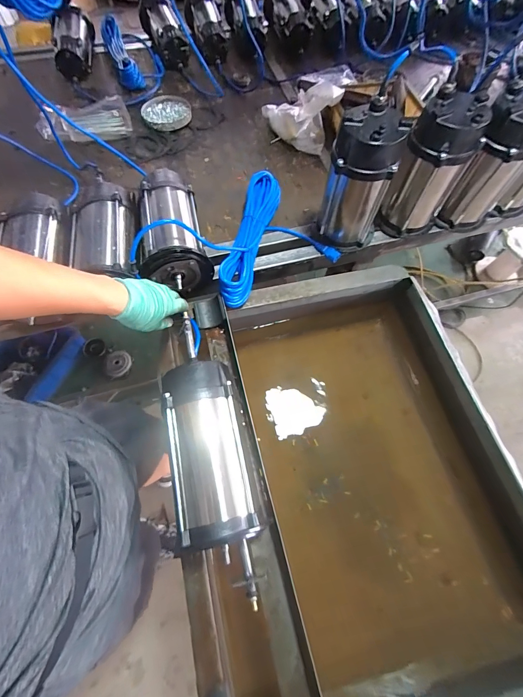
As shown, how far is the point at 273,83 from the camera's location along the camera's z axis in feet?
3.155

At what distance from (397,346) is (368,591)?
1.746 ft

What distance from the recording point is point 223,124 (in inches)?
35.29

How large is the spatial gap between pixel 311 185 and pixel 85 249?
1.846 ft

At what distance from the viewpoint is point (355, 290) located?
0.716 m

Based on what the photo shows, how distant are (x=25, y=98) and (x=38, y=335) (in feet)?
2.732

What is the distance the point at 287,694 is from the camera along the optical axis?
1.481 ft

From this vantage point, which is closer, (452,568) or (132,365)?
(452,568)

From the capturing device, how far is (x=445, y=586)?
2.129 feet

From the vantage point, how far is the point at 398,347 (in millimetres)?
831

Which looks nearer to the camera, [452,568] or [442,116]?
[442,116]

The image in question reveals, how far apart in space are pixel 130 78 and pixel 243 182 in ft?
1.740

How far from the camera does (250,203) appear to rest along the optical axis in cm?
72.8

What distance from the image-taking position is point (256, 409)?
2.746ft

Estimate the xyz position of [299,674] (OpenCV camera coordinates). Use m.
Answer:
(0.051, 0.446, 0.451)

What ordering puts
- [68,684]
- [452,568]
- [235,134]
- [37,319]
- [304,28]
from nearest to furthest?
[68,684]
[37,319]
[452,568]
[235,134]
[304,28]

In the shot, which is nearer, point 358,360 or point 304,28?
point 358,360

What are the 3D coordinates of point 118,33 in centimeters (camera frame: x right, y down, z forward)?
(-47.8, -105.1, 100.8)

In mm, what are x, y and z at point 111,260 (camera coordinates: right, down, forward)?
(-275, -162, 564)

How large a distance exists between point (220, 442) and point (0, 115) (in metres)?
1.365

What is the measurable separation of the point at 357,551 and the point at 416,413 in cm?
34.3

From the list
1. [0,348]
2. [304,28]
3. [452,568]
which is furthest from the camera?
[0,348]

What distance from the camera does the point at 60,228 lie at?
628 mm
